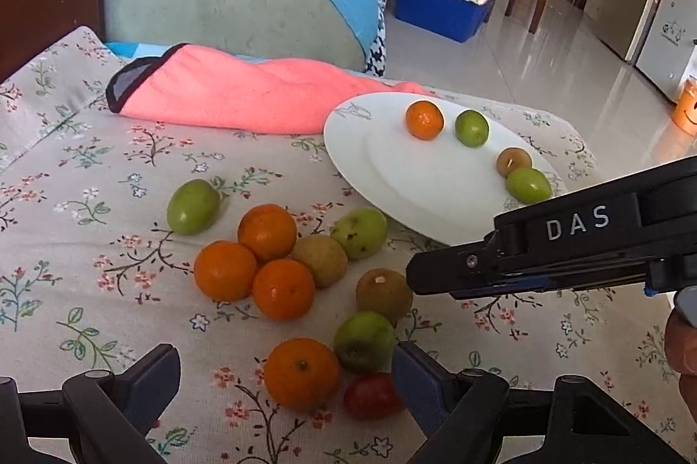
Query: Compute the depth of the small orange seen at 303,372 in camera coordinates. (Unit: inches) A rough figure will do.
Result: About 7 in
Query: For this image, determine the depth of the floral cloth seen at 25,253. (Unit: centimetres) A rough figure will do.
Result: About 24 cm
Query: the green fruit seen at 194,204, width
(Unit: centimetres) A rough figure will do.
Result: About 3 cm
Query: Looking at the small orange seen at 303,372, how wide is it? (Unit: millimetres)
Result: About 32 mm
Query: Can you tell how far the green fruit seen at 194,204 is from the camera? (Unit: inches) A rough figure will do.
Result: About 10 in
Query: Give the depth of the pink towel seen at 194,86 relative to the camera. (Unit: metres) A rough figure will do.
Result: About 0.35 m
